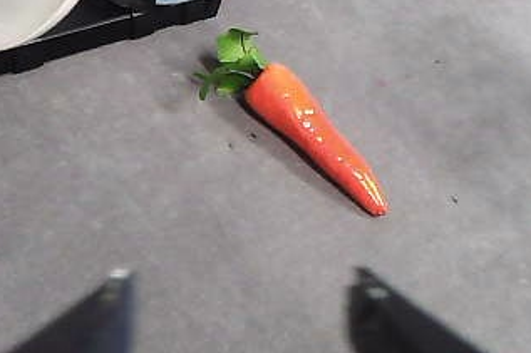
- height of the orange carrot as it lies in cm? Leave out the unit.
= 3.8
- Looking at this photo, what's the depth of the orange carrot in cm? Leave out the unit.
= 56.3
